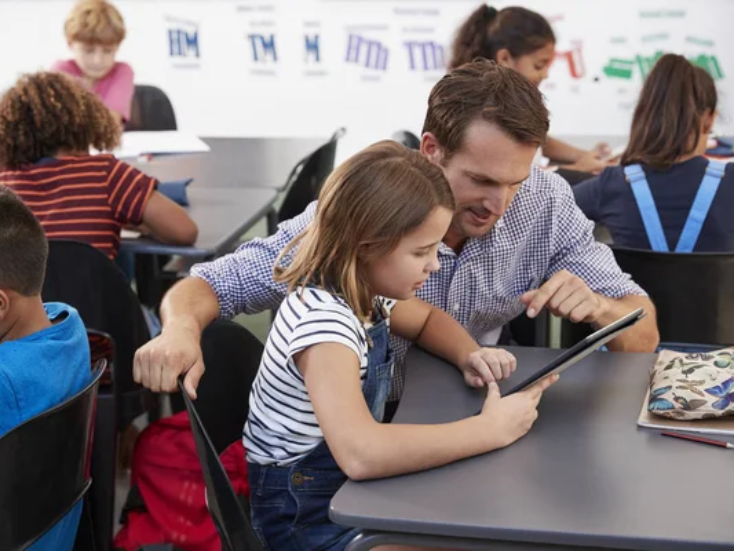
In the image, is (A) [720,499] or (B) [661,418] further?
(B) [661,418]

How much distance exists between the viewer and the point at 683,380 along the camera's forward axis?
66.3 inches

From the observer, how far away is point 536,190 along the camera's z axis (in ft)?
7.16

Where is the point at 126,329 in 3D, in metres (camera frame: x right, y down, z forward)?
(-0.56, 0.13, 2.54)

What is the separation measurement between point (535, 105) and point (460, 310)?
432mm

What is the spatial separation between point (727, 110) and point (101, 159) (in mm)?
4218

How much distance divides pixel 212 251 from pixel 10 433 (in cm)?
130

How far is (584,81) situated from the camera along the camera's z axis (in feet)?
20.3

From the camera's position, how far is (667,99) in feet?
9.87

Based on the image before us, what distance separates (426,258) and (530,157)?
0.36 metres

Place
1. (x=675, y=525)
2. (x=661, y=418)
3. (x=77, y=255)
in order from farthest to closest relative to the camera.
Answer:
(x=77, y=255)
(x=661, y=418)
(x=675, y=525)

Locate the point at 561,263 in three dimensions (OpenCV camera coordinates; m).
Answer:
(0.39, -0.02, 2.20)

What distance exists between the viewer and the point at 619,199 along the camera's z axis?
2.99 meters

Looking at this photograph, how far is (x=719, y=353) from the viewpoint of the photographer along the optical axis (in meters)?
1.80

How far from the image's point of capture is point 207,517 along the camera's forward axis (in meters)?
1.78

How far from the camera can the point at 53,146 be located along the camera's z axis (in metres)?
2.80

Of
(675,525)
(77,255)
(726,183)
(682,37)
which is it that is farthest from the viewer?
(682,37)

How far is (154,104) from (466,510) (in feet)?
11.6

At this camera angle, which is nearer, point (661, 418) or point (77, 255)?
point (661, 418)

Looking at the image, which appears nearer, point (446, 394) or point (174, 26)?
point (446, 394)

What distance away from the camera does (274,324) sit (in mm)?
1745

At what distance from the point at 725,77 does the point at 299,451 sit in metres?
4.93

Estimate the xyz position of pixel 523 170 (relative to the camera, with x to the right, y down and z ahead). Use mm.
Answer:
(280, -188, 1973)
